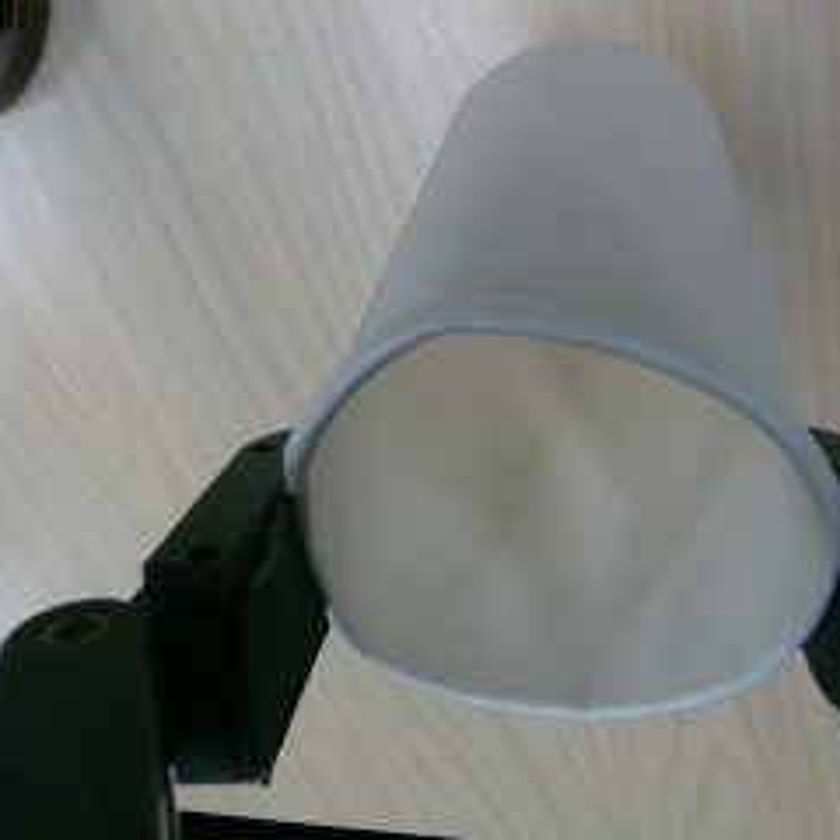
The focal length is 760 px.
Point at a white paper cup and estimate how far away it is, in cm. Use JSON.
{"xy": [561, 481], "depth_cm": 11.2}
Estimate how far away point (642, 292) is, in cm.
6.6
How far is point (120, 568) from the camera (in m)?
0.312
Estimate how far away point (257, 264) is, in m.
0.219
